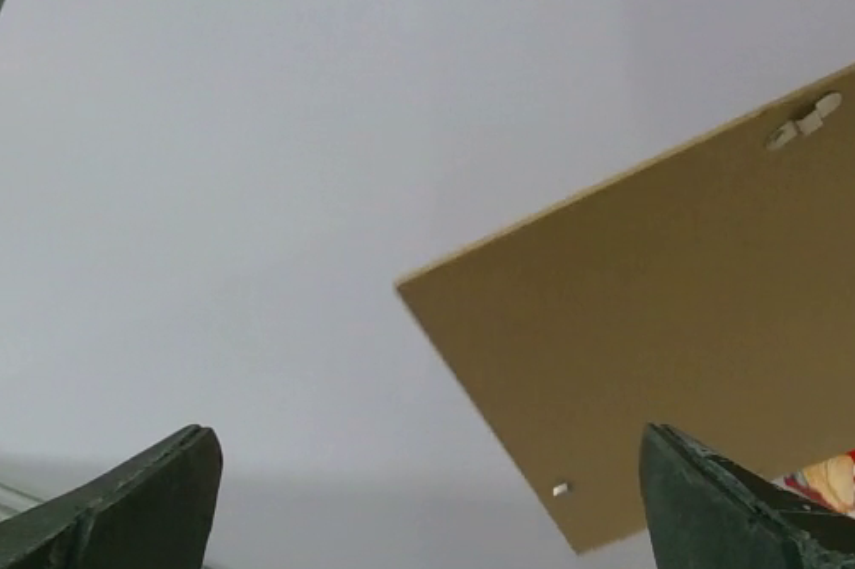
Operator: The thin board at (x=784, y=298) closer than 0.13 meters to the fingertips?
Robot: no
